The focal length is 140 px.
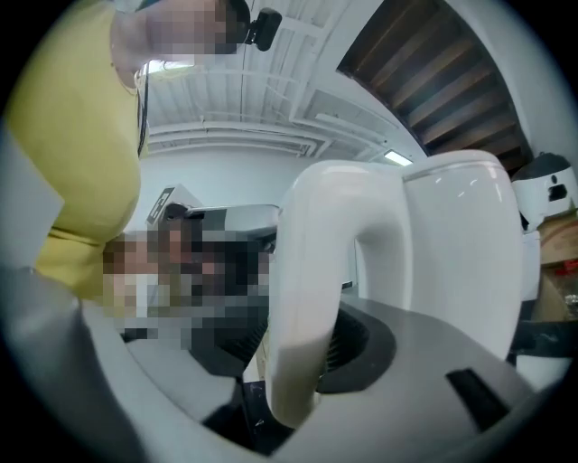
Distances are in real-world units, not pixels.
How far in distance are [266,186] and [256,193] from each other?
0.199 metres

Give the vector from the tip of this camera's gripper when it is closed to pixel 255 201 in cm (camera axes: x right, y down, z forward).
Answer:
(-48.9, -46.1, 179.2)

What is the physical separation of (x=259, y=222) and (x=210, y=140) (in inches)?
96.04

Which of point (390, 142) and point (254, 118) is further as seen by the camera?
point (390, 142)

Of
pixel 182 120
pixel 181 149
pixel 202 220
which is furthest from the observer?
pixel 181 149

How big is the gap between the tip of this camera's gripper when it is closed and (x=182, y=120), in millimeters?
2628

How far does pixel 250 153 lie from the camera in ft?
6.444

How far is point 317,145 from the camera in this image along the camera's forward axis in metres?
1.980

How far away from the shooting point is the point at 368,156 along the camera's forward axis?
7.388 feet

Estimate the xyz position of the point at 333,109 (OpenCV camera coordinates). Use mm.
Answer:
(615, -1677, 1499)

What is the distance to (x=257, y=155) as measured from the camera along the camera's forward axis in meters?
1.988

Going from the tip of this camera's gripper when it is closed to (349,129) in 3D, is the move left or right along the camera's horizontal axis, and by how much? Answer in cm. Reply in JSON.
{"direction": "right", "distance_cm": 91.4}

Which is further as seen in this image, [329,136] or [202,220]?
[329,136]

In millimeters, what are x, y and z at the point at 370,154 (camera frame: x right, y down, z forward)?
(1530, -1427, 2166)

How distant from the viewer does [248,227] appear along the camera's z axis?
5.00 inches

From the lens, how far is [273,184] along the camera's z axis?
1991 mm

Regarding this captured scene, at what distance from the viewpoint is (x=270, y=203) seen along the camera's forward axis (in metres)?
1.950

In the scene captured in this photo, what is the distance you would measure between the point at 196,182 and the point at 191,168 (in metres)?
0.265

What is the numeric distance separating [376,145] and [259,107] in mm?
1923

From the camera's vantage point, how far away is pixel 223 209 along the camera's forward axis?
5.33 inches

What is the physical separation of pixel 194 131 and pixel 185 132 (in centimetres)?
14.4

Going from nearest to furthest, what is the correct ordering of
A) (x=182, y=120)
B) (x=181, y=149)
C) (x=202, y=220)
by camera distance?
(x=202, y=220) → (x=182, y=120) → (x=181, y=149)

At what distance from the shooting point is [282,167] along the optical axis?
6.753 feet

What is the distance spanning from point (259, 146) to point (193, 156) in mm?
1069

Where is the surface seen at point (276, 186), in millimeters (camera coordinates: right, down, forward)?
(-195, -649, 2002)

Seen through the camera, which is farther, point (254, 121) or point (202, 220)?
point (254, 121)
